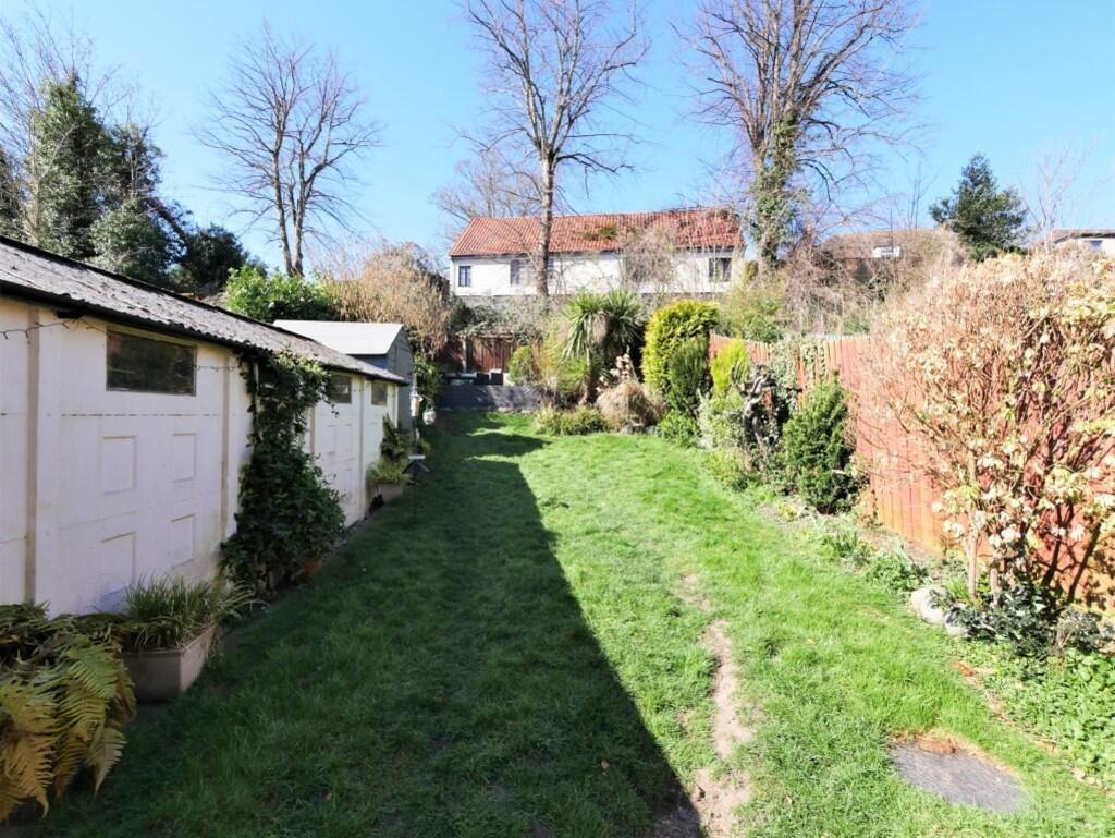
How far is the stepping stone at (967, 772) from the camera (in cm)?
180.0
